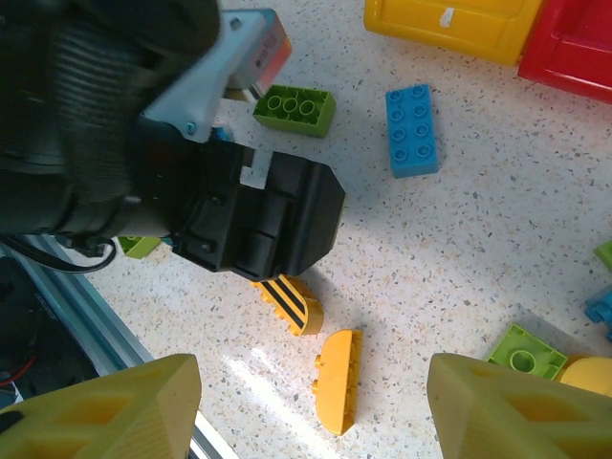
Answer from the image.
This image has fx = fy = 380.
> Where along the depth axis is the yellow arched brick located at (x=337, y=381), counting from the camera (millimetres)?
233 mm
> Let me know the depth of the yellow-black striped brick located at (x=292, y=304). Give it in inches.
10.1 in
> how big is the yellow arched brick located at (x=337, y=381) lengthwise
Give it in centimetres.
6.1 cm
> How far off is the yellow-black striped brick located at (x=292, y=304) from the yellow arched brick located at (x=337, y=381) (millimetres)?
57 mm
